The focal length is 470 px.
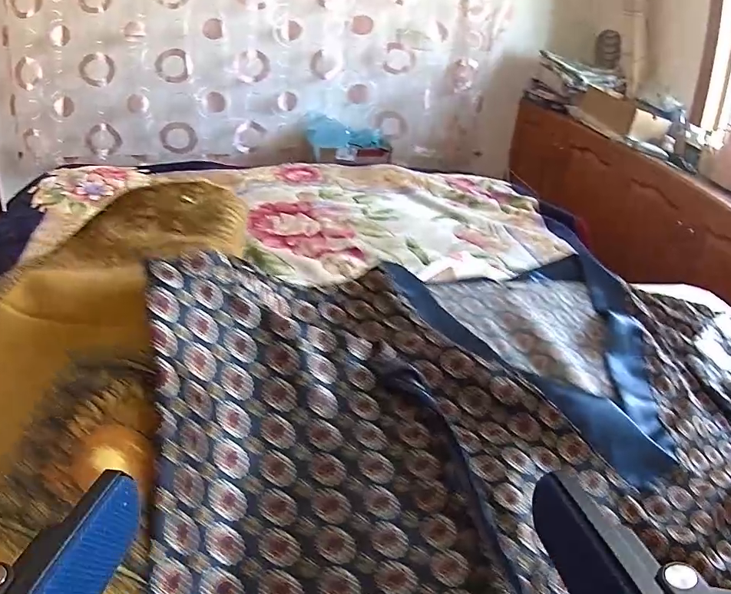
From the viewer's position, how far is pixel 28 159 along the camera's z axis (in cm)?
155.0

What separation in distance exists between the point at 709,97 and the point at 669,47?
29.5 centimetres

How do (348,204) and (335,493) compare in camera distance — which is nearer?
(335,493)

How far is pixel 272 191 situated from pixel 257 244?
28.0 centimetres

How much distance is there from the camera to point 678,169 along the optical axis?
1.368 m

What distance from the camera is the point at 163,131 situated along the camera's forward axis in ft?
5.577

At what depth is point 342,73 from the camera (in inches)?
70.50

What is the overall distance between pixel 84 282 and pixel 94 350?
2.11 inches

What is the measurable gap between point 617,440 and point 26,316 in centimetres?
33.1

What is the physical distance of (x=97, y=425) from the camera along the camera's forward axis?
0.157m

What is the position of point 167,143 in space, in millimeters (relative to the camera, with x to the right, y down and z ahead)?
(-780, -635, 1729)

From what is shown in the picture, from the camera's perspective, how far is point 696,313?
1.294ft

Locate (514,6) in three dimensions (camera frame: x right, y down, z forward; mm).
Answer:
(671, -1304, 1764)

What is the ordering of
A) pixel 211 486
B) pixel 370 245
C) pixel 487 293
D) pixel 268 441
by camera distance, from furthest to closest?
1. pixel 370 245
2. pixel 487 293
3. pixel 268 441
4. pixel 211 486

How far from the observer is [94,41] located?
4.669 ft

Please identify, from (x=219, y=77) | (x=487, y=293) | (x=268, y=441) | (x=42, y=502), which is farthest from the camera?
(x=219, y=77)

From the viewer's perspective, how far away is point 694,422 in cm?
26.7

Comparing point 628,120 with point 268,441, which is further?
point 628,120

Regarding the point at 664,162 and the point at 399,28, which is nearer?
the point at 664,162

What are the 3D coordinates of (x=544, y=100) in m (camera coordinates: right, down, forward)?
(0.809, -0.899, 1.917)

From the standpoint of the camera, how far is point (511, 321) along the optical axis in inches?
13.41

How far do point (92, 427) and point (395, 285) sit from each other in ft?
0.747

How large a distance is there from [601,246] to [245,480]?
5.743ft
